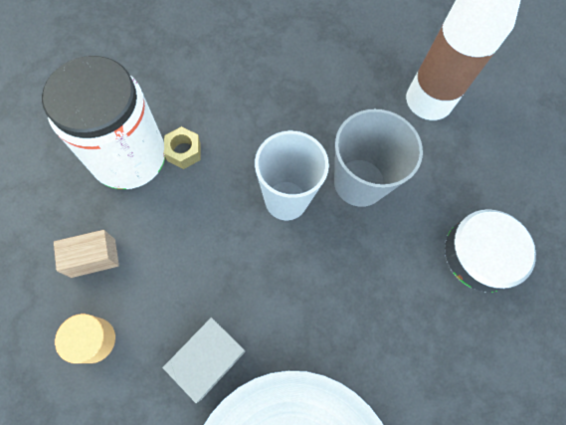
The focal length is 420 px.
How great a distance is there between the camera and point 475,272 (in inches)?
17.06

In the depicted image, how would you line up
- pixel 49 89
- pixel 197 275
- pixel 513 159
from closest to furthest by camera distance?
pixel 49 89 → pixel 197 275 → pixel 513 159

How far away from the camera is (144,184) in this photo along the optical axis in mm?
486

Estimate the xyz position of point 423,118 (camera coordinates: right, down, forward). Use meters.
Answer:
(0.175, -0.117, 0.534)

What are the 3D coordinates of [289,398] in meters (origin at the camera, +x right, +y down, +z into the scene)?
(0.007, 0.180, 0.406)

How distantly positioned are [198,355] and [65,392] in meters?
0.142

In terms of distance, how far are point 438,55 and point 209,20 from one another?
0.303 meters

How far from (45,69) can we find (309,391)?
1.635 feet

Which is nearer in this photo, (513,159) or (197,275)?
(197,275)

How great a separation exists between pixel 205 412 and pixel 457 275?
0.975 feet

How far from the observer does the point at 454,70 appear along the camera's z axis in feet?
1.472

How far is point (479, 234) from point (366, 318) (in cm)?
14.8

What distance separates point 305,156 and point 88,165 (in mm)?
225

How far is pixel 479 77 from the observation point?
0.560m

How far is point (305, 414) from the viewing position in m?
0.407

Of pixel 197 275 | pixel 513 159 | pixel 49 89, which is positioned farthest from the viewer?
pixel 513 159

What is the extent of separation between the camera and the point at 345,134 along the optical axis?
444 mm

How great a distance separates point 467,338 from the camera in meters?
0.445

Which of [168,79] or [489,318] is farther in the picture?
[168,79]

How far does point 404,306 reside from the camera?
45.3 centimetres

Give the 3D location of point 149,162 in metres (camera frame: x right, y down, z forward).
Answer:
(-0.144, -0.054, 0.455)

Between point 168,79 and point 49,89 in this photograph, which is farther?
point 168,79

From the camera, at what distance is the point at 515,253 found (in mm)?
442
